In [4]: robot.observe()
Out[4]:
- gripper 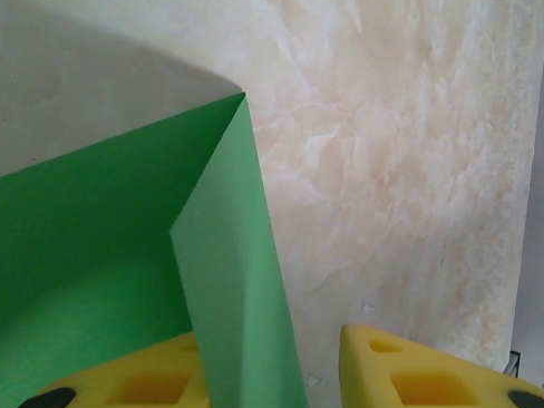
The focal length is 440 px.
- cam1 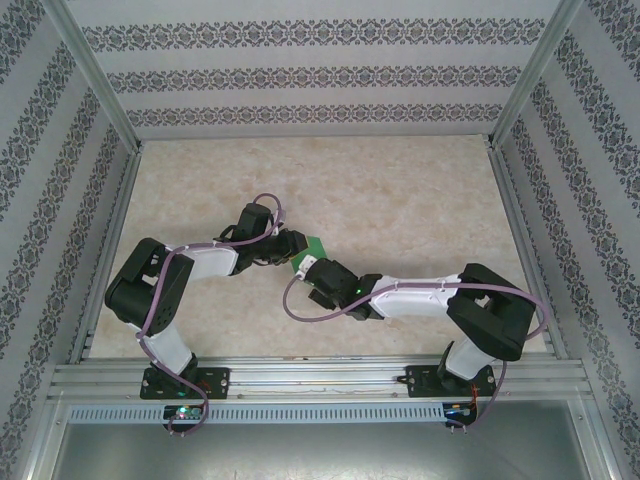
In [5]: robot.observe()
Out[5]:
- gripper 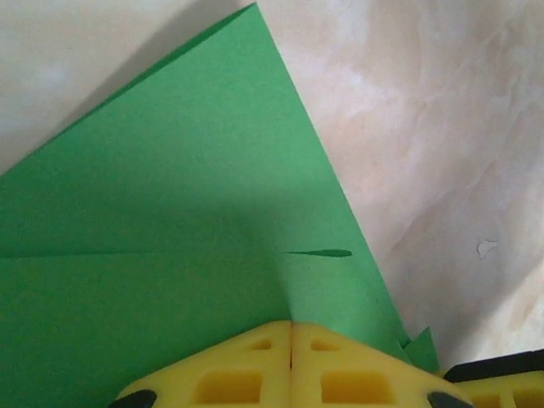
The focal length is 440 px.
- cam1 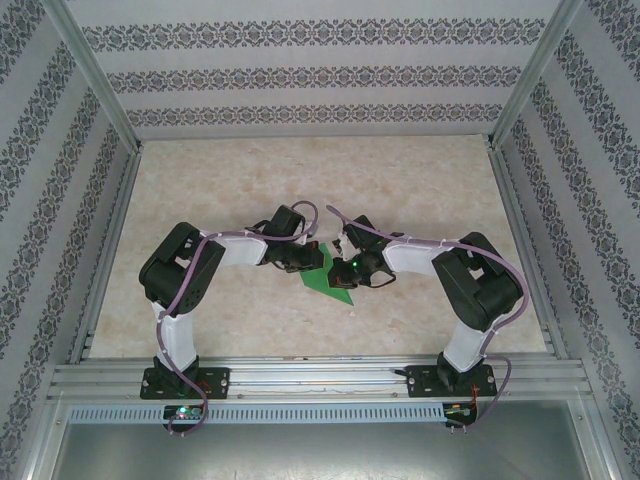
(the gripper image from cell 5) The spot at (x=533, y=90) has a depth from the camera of 15 cm.
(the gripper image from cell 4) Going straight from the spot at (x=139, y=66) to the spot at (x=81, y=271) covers 5 cm.
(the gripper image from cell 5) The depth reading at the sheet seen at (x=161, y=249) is 7 cm.
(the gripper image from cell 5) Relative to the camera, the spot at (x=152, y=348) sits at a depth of 7 cm.
